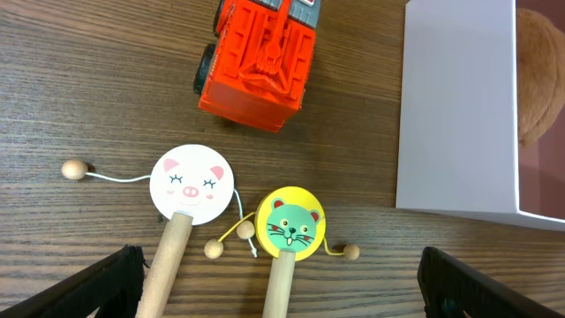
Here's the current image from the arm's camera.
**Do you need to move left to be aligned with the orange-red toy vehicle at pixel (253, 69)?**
Yes.

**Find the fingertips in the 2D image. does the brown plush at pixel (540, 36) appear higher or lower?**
Higher.

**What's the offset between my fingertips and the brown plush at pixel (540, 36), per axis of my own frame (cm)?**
right by 17.0, then up by 6.3, then forward by 13.3

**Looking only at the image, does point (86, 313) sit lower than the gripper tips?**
Yes.

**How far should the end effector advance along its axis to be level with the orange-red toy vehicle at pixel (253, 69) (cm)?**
6.7

